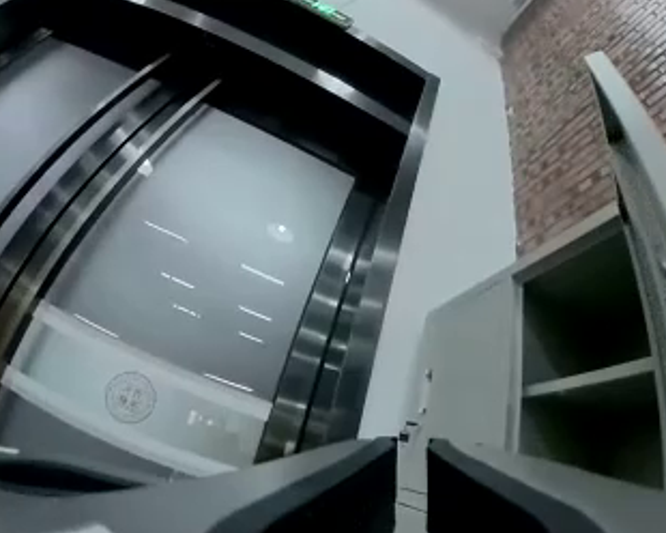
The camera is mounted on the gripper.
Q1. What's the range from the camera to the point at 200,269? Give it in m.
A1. 0.996 metres.

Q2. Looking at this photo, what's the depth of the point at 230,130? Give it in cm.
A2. 127.8 centimetres.

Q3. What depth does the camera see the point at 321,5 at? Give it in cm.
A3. 151.6 centimetres.

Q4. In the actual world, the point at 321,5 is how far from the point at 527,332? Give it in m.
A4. 1.871 metres.

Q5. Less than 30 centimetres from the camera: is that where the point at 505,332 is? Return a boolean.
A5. False

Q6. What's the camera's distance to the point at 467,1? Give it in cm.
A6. 266.9 centimetres.

